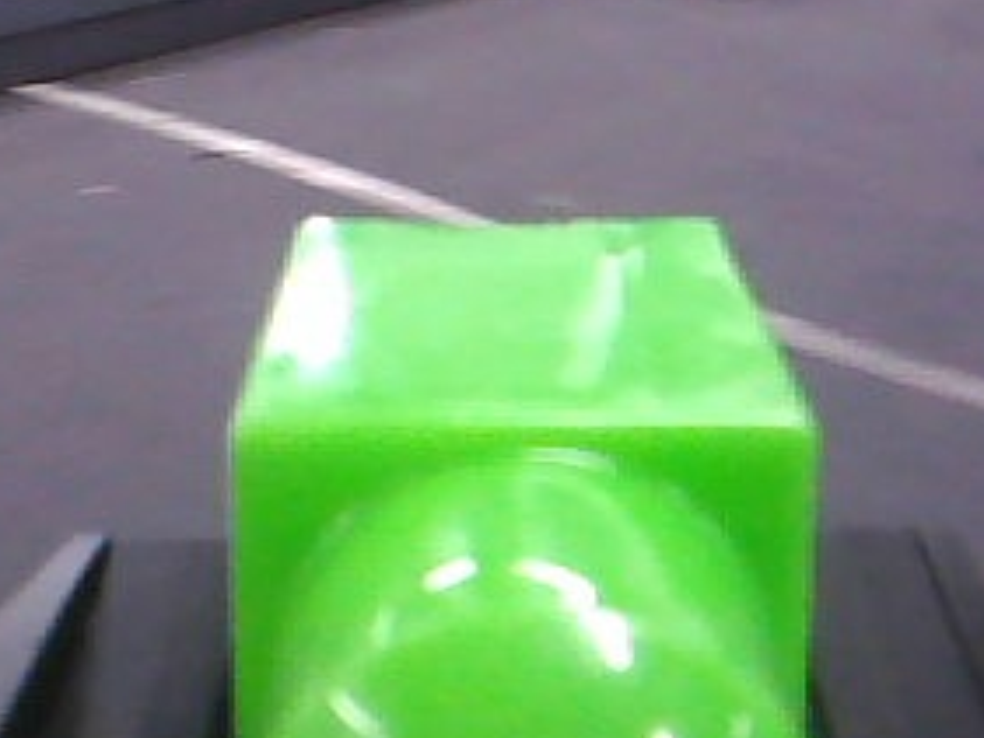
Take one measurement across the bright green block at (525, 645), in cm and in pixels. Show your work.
True size ≈ 3.2 cm
Edges: (236, 645), (803, 645)
Size in the image = 803 - 236 = 567 px
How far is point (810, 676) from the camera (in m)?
0.101
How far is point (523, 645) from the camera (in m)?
0.085
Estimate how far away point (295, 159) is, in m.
1.122
